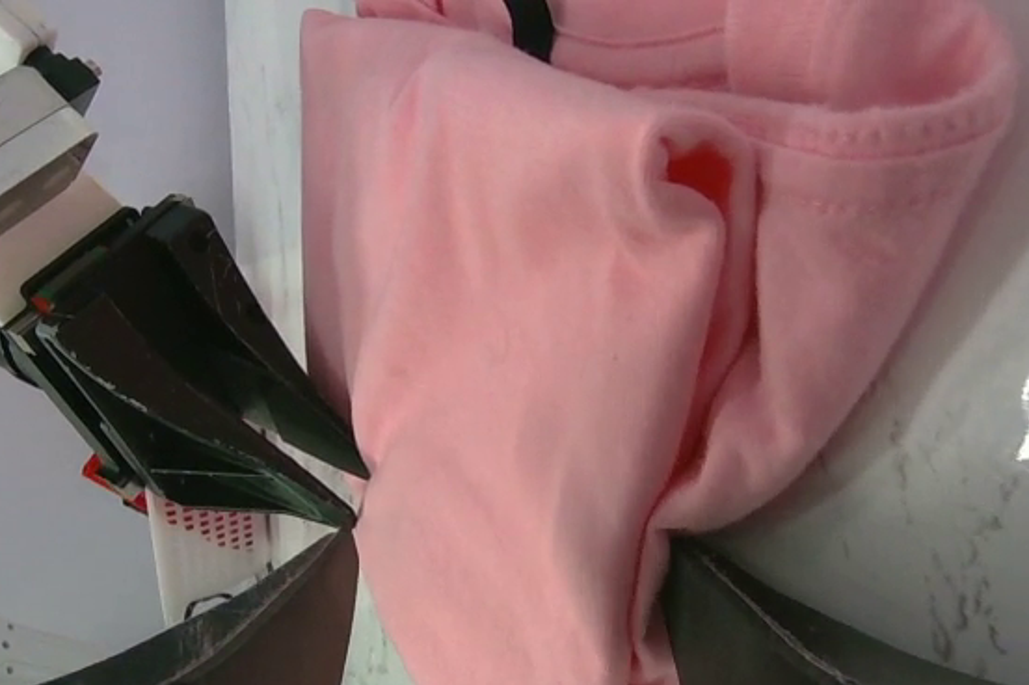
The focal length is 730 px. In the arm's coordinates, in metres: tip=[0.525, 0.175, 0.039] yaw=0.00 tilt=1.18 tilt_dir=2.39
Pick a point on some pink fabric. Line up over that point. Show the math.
Pink fabric: at (603, 306)
Spot straight below the gripper: (544, 543)
Error right in the image ≈ 0.022 m
Error up in the image ≈ 0.048 m
Image right, in the arm's axes = (cos(yaw), sin(yaw)) = (cos(0.00), sin(0.00)) = (1.000, 0.000)
Image up, in the arm's axes = (-sin(yaw), cos(yaw)) = (0.000, 1.000)
Move = error right × image right + error up × image up = 0.022 × (1.000, 0.000) + 0.048 × (0.000, 1.000) = (0.022, 0.048) m
Target = tip + move = (0.525, 0.175) + (0.022, 0.048) = (0.547, 0.223) m
Length of the move = √(0.022² + 0.048²) = 0.053 m
Lined up to begin with (within 0.02 m)? 0.053 ≥ 0.02, so no
